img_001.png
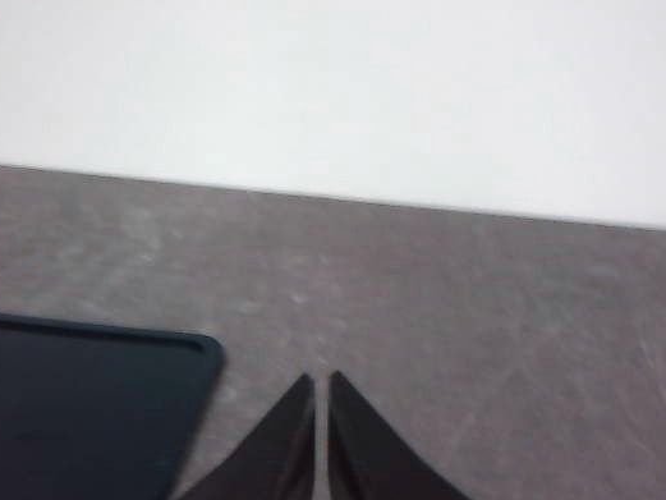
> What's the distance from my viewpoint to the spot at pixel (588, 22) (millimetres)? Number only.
617
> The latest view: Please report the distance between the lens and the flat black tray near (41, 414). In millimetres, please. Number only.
329
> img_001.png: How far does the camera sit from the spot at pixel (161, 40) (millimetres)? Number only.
656
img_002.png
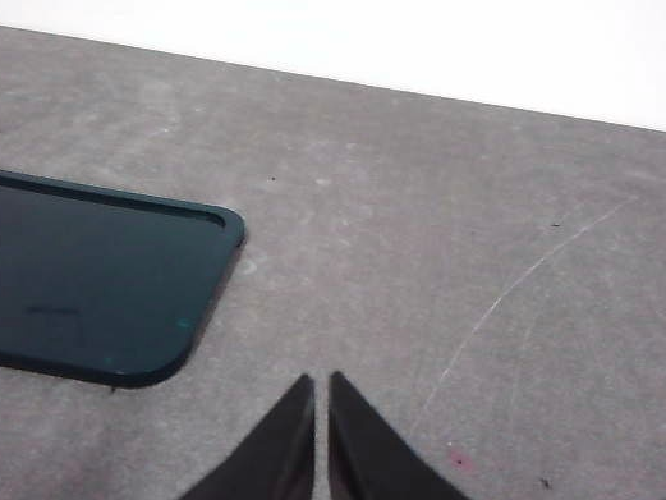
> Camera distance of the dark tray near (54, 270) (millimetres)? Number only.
324
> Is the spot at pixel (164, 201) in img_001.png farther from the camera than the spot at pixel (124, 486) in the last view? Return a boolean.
true
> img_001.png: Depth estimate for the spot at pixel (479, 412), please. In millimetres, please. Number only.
372
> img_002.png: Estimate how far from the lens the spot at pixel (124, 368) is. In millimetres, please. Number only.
266
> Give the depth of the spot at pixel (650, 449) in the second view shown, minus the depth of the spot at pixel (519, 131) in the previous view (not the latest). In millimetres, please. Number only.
-389
